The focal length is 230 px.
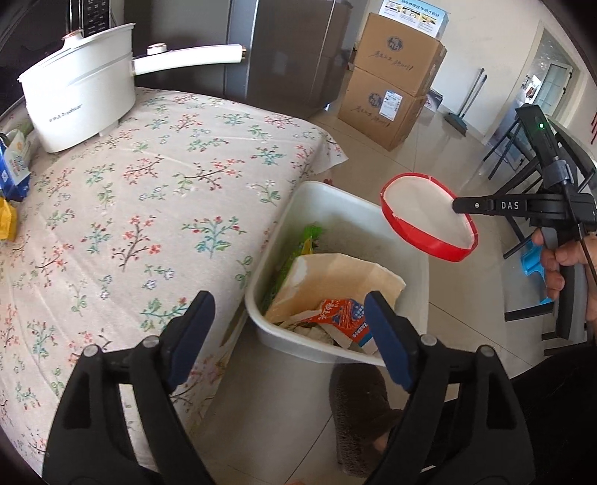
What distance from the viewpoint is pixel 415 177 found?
234 mm

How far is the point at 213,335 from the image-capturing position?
0.518ft

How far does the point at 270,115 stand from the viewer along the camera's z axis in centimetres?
33.4

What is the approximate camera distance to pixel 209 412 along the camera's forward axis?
328 millimetres

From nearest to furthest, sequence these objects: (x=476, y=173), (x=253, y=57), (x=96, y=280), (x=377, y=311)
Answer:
(x=377, y=311)
(x=96, y=280)
(x=253, y=57)
(x=476, y=173)

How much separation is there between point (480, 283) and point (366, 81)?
0.963 m

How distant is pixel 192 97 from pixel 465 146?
2089 millimetres

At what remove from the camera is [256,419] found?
1.106ft

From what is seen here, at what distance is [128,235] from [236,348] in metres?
0.332

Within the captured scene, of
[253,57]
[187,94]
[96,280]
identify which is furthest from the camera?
[253,57]

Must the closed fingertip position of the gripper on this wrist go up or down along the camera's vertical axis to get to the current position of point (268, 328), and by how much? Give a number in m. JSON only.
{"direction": "down", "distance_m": 0.054}

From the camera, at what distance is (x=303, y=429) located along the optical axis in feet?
1.107

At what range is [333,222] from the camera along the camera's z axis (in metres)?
0.370

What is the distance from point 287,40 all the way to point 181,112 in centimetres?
36.1

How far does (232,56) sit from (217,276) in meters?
0.379

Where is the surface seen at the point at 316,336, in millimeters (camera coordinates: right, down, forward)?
(45, 161, 337)

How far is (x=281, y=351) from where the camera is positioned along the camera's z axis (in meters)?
0.423

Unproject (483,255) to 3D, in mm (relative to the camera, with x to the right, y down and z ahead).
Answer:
(830, 88, 713)

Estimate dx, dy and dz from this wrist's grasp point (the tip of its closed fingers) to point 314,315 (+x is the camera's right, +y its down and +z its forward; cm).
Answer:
(3.5, 7.4, 16.5)

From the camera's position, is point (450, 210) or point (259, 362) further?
point (259, 362)

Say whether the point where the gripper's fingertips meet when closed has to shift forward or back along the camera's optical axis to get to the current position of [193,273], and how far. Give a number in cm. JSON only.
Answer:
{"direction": "forward", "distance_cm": 4.1}

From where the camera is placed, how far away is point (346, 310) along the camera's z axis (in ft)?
0.980

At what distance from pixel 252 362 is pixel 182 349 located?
0.398m

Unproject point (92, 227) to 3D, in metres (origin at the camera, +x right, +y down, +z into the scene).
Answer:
(-0.204, -0.007, 0.174)

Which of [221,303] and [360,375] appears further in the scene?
[360,375]

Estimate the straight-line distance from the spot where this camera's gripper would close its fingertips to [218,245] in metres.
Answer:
0.088

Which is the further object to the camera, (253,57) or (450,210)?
(253,57)
